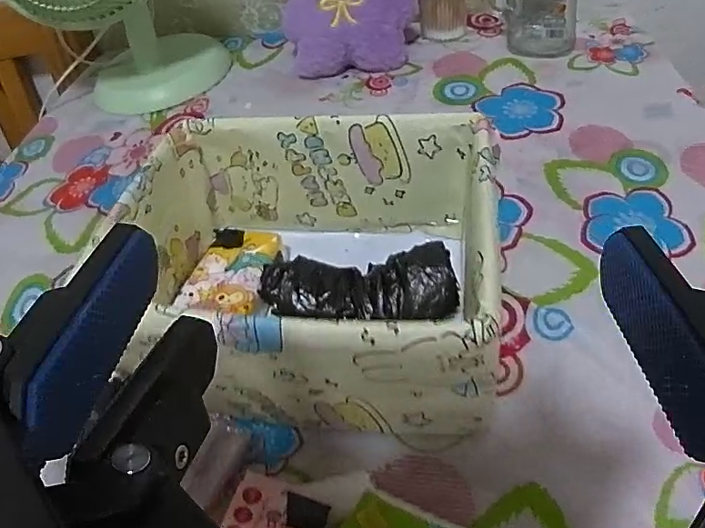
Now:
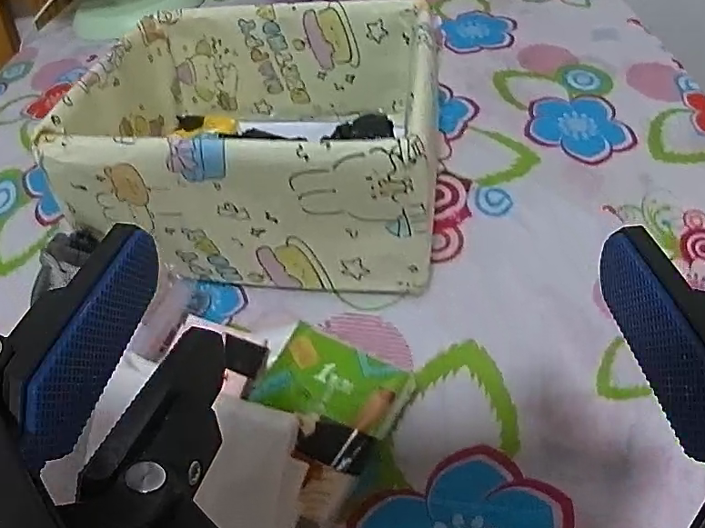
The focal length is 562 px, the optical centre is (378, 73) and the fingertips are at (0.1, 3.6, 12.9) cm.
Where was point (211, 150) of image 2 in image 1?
[266, 328]
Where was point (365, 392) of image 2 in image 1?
out of view
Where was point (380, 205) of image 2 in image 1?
[448, 376]
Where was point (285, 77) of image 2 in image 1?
[329, 191]
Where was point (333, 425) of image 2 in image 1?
out of view
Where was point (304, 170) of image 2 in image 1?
[369, 351]
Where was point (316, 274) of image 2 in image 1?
[375, 423]
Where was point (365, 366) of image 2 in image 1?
out of view
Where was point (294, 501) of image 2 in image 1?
out of view
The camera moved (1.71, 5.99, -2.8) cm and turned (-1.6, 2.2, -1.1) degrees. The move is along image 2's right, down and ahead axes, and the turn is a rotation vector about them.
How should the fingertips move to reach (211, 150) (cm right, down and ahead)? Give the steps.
Match in image 1: (266, 328)
Lens distortion: too large to triangulate
Depth: about 22.4 cm
Right of the camera: about -6.9 cm
Down from the camera: about 3.2 cm
Offset = (right, down, depth) - fingertips = (-6.9, 3.2, 22.4) - (0.1, 3.6, 12.9) = (-7.0, -0.4, 9.5) cm
Between the fingers? no
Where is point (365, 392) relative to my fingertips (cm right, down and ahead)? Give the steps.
Match in image 1: out of view, so can't triangulate
Depth: about 18.3 cm
Right of the camera: about -0.5 cm
Down from the camera: about 11.7 cm
Offset = (right, down, depth) - fingertips = (-0.5, 11.7, 18.3) - (0.1, 3.6, 12.9) = (-0.6, 8.1, 5.4) cm
Between the fingers? no
